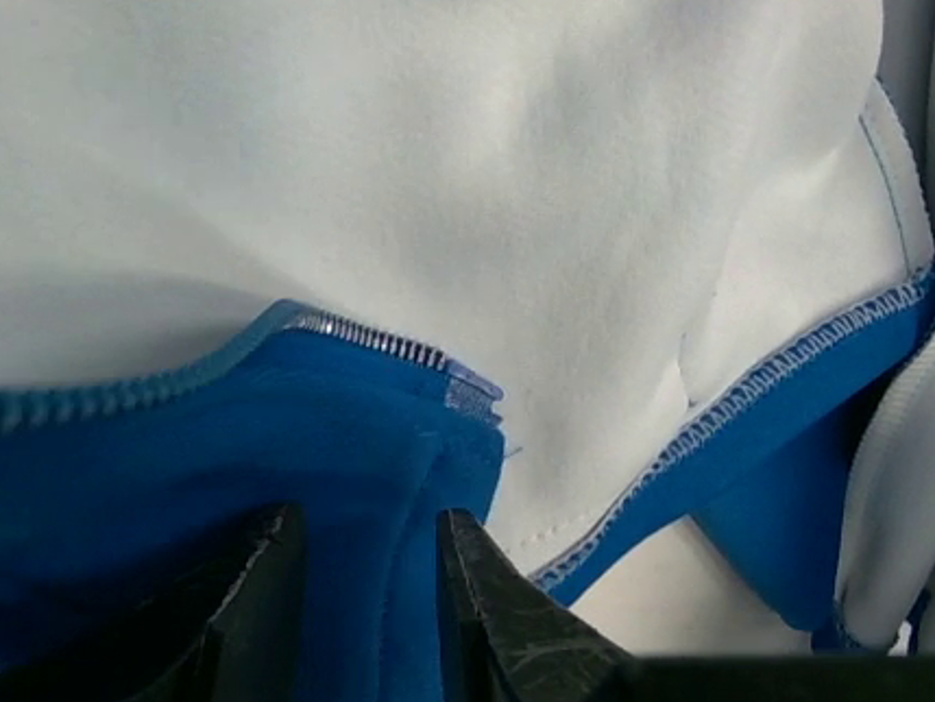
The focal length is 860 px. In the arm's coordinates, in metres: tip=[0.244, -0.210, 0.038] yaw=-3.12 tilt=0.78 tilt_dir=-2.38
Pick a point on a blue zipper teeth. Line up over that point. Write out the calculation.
Blue zipper teeth: pixel (901, 299)
Where the gripper would land: (353, 515)
Gap right in the picture ≈ 0.149 m
Gap up in the picture ≈ 0.022 m
Picture right, in the arm's axes = (cos(yaw), sin(yaw)) = (cos(-3.12), sin(-3.12)) = (-1.000, -0.022)
Picture up, in the arm's axes = (-sin(yaw), cos(yaw)) = (0.022, -1.000)
Move = gap right · picture right + gap up · picture up = 0.149 · (-1.000, -0.022) + 0.022 · (0.022, -1.000) = (-0.149, -0.025) m
New position = tip + move = (0.244, -0.210) + (-0.149, -0.025) = (0.095, -0.235) m
Length of the move = √((-0.149)² + (-0.025)²) = 0.151 m
Lined up already (within 0.02 m)? 0.151 ≥ 0.02, so no
